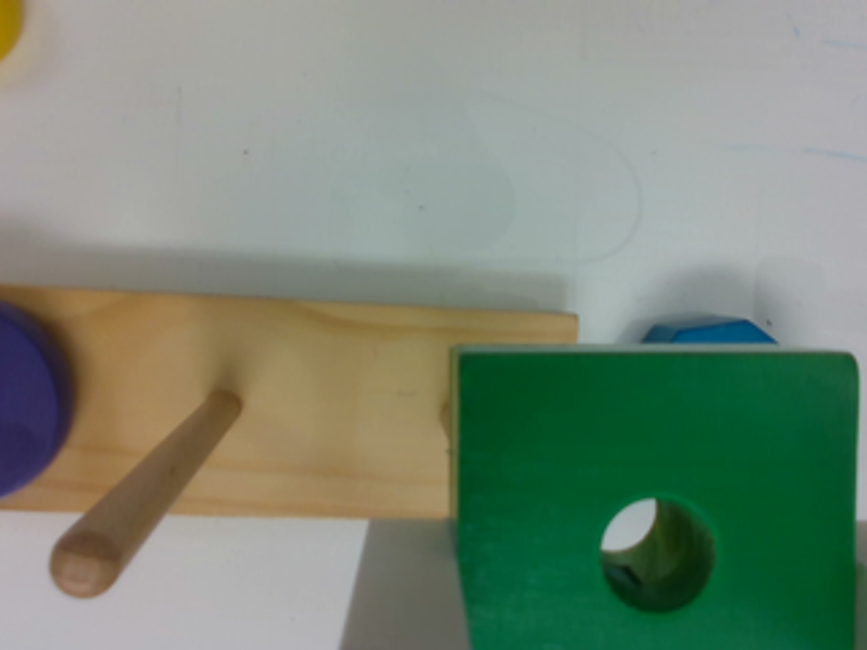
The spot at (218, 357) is 21 millimeters above the table.
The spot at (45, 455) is 36 millimeters above the table.
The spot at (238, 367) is 21 millimeters above the table.
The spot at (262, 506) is 20 millimeters above the table.
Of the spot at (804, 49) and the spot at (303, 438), the spot at (303, 438) is higher.
